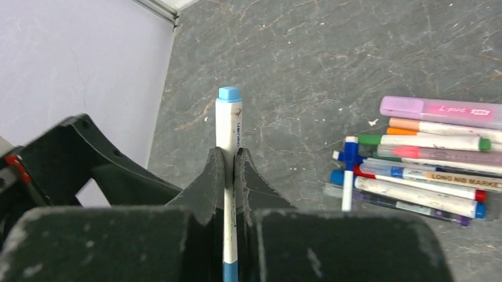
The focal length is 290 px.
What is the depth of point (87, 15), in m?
0.68
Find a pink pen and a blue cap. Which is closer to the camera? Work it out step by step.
Pink pen: at (497, 116), depth ≈ 25.9 cm
Blue cap: at (229, 93), depth ≈ 13.6 cm
Comparison: 13.6 < 25.9
Closer to the camera: blue cap
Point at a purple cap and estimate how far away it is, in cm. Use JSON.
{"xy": [403, 107], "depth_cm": 31.1}
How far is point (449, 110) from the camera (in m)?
0.28
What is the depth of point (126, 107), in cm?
72.9
